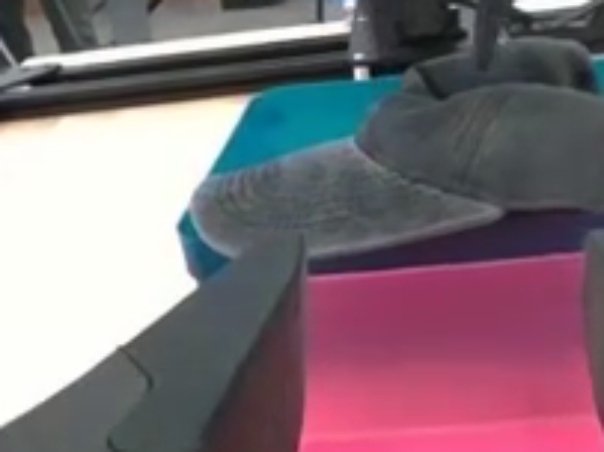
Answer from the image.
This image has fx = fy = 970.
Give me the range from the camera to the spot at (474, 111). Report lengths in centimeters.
38

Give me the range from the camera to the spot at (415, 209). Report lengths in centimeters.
37

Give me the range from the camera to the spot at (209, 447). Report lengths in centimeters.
7

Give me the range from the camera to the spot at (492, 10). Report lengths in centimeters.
38

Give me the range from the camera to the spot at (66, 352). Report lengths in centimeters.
48

